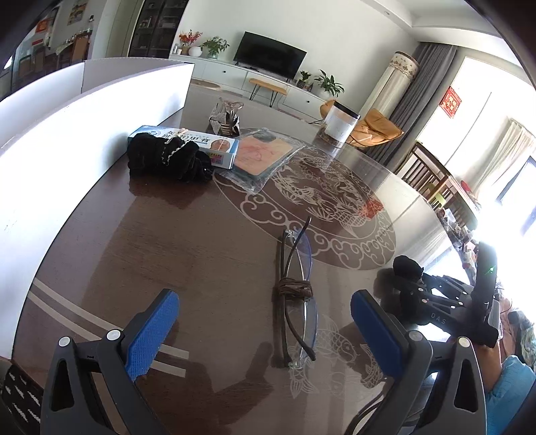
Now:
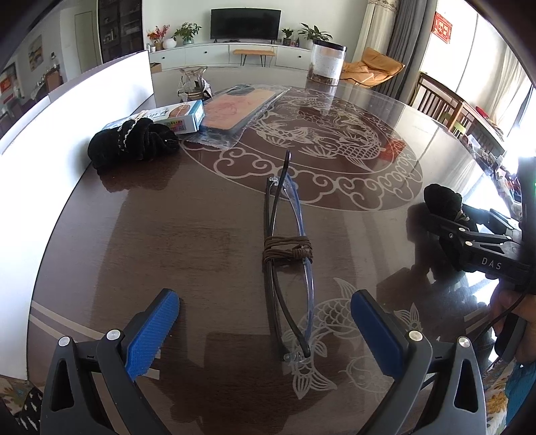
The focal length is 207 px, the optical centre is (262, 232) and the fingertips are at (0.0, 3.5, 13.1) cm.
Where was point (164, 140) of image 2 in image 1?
[204, 169]
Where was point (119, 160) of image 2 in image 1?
[153, 169]
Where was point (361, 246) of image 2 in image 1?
[342, 294]
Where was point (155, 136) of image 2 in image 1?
[198, 163]
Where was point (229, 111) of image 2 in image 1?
[255, 156]
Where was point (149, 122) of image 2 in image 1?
[197, 148]
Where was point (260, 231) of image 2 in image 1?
[273, 270]
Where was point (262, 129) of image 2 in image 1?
[279, 181]
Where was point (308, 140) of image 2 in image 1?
[313, 201]
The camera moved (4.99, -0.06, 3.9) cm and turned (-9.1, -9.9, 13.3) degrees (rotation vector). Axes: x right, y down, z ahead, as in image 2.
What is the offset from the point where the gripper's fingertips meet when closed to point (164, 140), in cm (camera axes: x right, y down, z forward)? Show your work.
Match in image 1: (204, 169)
Lens distortion: too large to triangulate
Depth by eye ≈ 17.3 cm
Right of the camera ≈ -9.6 cm
Down from the camera ≈ -9.1 cm
Offset = (right, down, depth) - fingertips = (-9.6, -9.1, 17.3) - (0.0, 3.5, 13.1) = (-9.6, -12.6, 4.2) cm
If I closed now, would that point be between the fingertips? no
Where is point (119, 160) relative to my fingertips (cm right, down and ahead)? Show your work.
Match in image 1: (153, 169)
Lens distortion: too large to triangulate
Depth by eye ≈ 17.5 cm
Right of the camera ≈ -15.6 cm
Down from the camera ≈ -7.9 cm
Offset = (right, down, depth) - fingertips = (-15.6, -7.9, 17.5) - (0.0, 3.5, 13.1) = (-15.6, -11.4, 4.4) cm
If I closed now, would that point be between the fingertips? no
